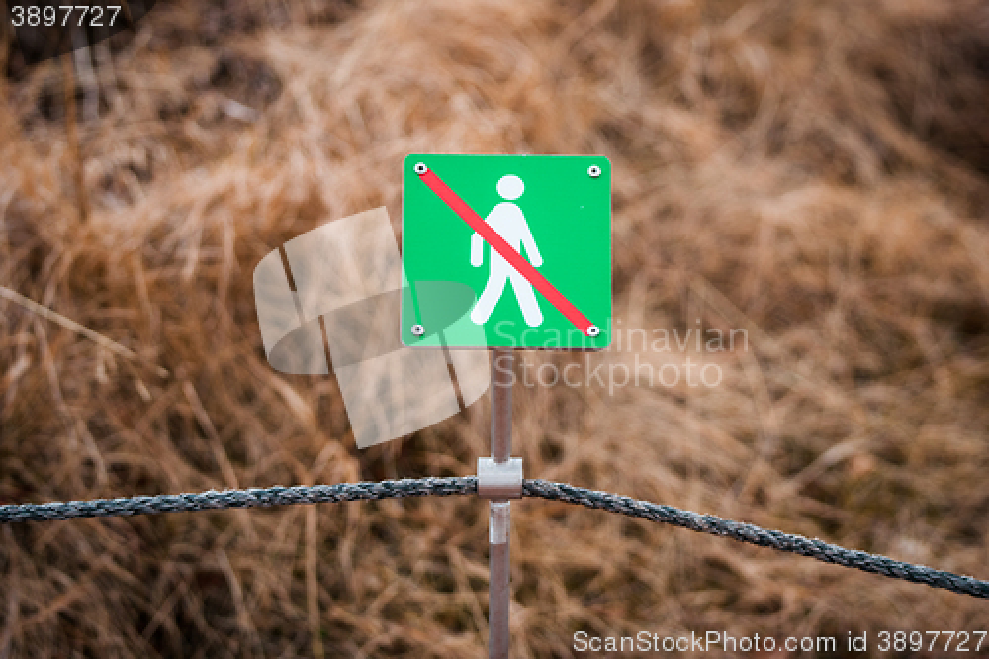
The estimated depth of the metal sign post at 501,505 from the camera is 521 millimeters.
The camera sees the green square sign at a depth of 505 millimeters.
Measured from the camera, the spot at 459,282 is 507 millimeters away.
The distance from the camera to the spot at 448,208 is 513 millimeters.
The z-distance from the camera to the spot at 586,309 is 506 millimeters.
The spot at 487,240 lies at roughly 509 millimeters from the camera.
